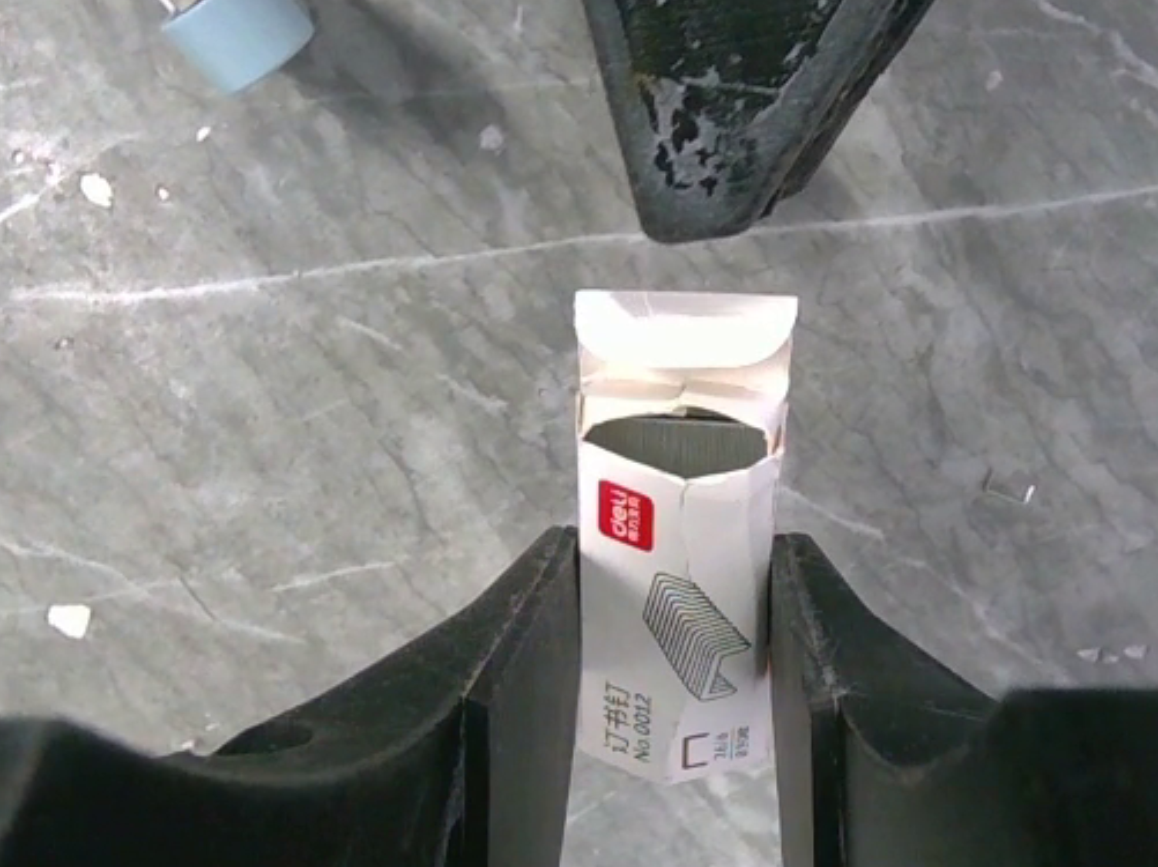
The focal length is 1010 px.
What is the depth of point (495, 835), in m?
0.094
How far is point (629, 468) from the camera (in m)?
0.124
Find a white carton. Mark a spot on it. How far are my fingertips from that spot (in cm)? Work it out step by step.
Where the fingertips would meet: pixel (681, 556), depth ≈ 14.9 cm
White carton: pixel (685, 352), depth ≈ 12.6 cm
Ahead = object depth - fingertip depth = 12.6 - 14.9 = -2.3 cm
Right of the fingertips ≈ 0.1 cm
Down from the fingertips ≈ -2.8 cm
Total distance = √(ahead² + right² + down²) = √((-2.3)² + 0.1² + (-2.8)²) = 3.6 cm
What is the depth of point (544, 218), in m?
0.254
